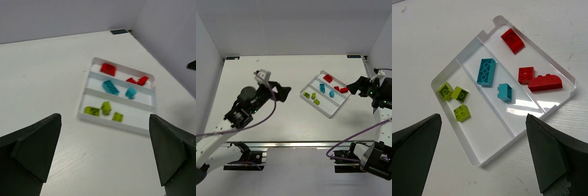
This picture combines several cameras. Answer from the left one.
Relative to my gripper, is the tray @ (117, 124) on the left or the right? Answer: Right, I think.
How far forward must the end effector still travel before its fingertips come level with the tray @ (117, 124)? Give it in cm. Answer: 17.1 cm in the pointing direction.
